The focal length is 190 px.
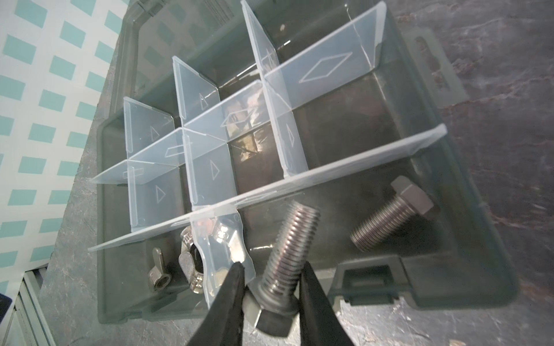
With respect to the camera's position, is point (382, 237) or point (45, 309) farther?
point (45, 309)

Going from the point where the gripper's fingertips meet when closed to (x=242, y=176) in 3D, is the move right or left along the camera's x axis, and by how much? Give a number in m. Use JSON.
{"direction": "left", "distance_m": 0.028}

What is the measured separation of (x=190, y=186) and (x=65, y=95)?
43.9cm

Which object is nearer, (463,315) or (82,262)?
(463,315)

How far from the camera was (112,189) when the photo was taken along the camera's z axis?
22.2cm

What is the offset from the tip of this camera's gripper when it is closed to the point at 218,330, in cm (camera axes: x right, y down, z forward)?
(-1.4, -0.6, -3.9)

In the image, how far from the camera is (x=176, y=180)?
217 mm

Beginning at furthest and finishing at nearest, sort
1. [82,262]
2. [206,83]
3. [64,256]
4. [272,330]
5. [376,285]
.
[64,256] > [82,262] > [206,83] > [376,285] > [272,330]

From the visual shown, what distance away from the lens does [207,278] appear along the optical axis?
12.5cm

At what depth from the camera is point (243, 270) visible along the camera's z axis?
8.6cm

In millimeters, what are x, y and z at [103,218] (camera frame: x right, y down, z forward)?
(-180, 53, 207)

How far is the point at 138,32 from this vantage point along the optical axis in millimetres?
311

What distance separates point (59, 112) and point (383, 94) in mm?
547

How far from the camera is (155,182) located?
194 mm

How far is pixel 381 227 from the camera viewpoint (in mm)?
118

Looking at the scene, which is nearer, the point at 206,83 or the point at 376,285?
the point at 376,285

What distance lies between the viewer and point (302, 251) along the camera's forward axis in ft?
0.266

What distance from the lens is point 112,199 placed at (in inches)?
8.62

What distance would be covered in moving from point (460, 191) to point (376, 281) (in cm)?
5.8

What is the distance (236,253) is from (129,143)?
139mm

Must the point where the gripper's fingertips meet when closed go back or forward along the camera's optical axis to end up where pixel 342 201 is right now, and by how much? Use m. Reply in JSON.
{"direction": "forward", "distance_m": 0.050}

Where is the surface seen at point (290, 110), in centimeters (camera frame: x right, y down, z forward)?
(1.5, -4.3, 16.2)

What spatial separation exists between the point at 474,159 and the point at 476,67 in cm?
5.5

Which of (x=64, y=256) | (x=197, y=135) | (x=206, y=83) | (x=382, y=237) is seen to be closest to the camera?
(x=382, y=237)

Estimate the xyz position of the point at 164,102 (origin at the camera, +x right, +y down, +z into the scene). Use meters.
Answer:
(-0.120, -0.065, 0.215)

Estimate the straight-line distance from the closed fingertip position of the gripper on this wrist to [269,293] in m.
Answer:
0.018

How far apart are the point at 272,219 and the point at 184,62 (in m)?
0.149
